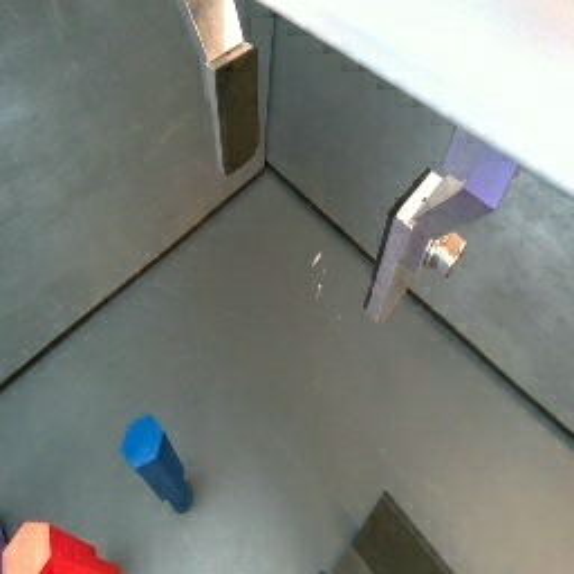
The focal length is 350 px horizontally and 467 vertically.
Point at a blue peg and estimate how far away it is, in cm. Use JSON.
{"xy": [146, 447], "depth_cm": 18.6}
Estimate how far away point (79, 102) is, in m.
0.326
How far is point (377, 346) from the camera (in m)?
0.328
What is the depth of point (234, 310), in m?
0.347
